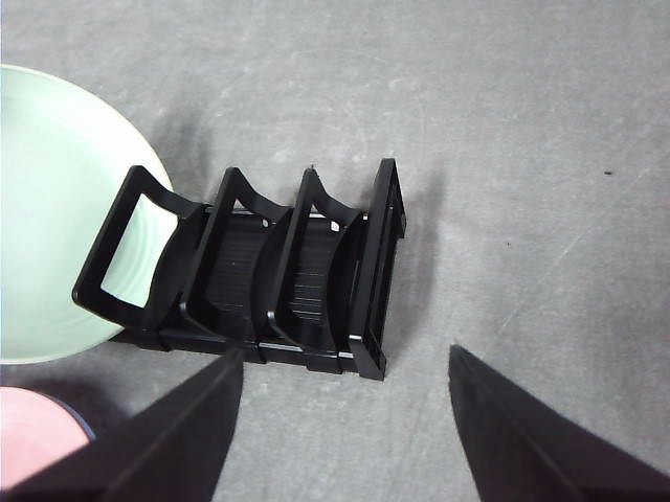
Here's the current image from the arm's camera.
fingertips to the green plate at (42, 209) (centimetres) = 33
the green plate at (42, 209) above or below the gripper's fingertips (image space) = above
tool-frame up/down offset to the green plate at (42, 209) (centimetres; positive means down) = 3
